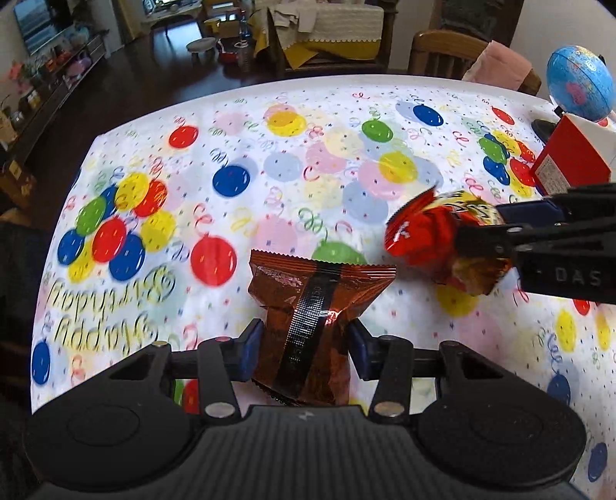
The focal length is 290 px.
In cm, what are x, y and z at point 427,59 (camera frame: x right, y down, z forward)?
(34.2, -55.4, 61.8)

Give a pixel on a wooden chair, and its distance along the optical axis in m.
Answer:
(446,52), 0.592 m

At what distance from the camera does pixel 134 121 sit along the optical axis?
338mm

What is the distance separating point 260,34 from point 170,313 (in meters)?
1.923

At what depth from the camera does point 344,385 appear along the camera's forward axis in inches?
5.16

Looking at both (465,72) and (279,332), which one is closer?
(279,332)

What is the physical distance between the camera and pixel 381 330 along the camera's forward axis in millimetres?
200

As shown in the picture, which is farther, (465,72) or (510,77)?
(465,72)

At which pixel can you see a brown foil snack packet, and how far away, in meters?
[319,307], 0.138 meters

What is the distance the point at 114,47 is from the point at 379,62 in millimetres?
3606

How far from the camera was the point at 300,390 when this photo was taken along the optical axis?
5.03 inches

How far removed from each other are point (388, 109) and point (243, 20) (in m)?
2.585

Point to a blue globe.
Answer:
(580, 82)

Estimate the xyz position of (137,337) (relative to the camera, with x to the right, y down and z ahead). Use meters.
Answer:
(-0.131, 0.064, 0.192)

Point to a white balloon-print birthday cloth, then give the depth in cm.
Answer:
(269, 173), 27.6 cm

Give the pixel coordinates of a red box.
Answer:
[570, 161]

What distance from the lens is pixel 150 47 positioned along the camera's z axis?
7.938 ft

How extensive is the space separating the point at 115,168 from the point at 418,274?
13.92 inches

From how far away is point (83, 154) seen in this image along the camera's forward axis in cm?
140.5

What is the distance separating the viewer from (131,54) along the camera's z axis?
2.399 metres

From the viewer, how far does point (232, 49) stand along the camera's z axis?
1.844 metres

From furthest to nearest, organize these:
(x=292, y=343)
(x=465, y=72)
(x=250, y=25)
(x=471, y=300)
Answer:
(x=250, y=25) → (x=465, y=72) → (x=471, y=300) → (x=292, y=343)
